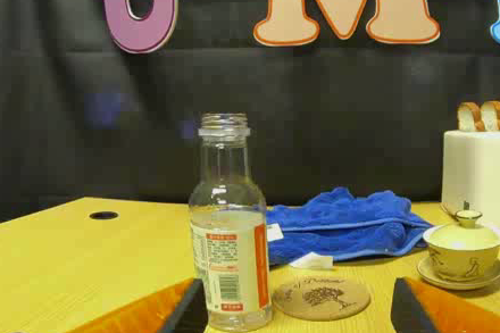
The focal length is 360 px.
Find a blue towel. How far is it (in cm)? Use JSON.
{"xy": [344, 226], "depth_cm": 44.8}
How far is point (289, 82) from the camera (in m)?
0.662
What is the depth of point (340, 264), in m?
0.414
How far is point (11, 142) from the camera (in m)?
0.643
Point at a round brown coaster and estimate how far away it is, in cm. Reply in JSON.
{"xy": [315, 298], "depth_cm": 32.3}
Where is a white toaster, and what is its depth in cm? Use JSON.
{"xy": [491, 158], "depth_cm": 45.1}
